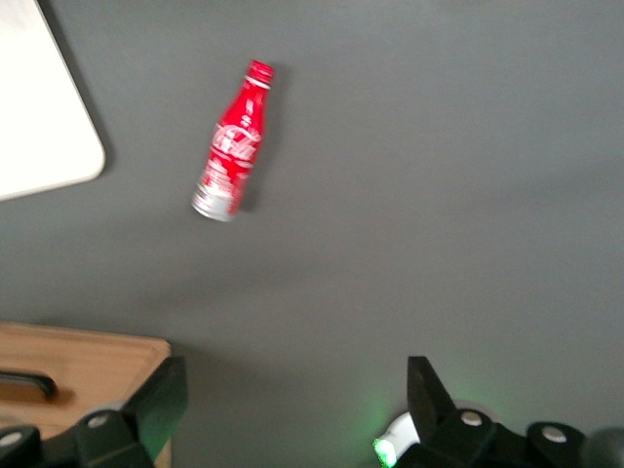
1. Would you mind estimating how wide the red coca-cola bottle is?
5.1 centimeters
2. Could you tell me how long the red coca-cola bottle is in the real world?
18.3 centimeters
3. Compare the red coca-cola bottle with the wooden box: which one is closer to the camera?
The red coca-cola bottle
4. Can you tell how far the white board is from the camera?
45.3 centimeters
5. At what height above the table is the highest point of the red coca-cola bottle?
5.0 centimeters
